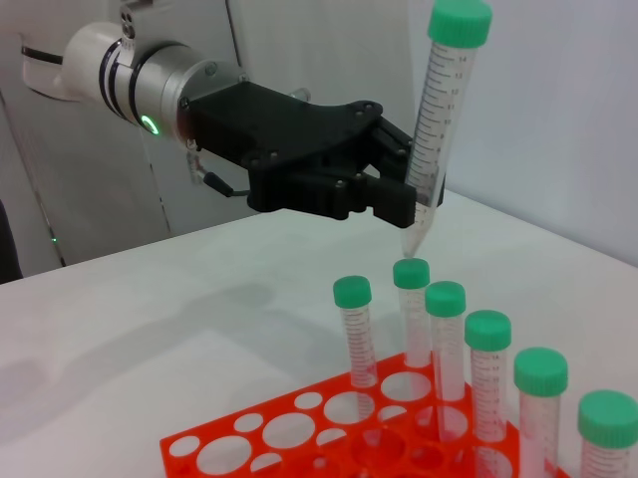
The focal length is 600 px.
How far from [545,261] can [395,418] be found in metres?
0.308

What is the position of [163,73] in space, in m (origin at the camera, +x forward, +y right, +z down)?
(0.349, -0.093, -0.096)

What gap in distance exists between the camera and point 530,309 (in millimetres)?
523

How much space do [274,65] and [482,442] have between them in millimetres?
1611

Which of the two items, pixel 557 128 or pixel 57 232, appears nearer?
pixel 557 128

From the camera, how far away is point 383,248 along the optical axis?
675mm

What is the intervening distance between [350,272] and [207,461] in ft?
0.909

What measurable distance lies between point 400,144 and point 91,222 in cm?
206.3

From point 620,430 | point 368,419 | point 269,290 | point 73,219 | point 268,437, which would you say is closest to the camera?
point 620,430

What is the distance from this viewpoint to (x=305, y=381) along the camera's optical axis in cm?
46.8

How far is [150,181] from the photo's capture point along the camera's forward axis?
2159 mm

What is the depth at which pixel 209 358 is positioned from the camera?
1.689 feet

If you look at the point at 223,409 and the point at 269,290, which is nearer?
the point at 223,409

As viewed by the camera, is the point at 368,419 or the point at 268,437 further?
the point at 268,437

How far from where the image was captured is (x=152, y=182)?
2.161 m

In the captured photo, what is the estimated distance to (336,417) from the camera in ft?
1.383

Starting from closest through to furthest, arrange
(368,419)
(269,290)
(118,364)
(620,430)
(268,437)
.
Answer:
1. (620,430)
2. (368,419)
3. (268,437)
4. (118,364)
5. (269,290)

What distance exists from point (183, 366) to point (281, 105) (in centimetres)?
26.5

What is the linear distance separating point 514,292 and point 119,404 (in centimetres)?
35.2

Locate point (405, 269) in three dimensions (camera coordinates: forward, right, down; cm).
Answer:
(35.0, 4.6, 1.7)

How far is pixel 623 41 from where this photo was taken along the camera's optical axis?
20.36 inches

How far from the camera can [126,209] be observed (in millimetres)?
2184

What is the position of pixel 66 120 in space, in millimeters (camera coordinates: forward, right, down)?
(2018, -860, -398)
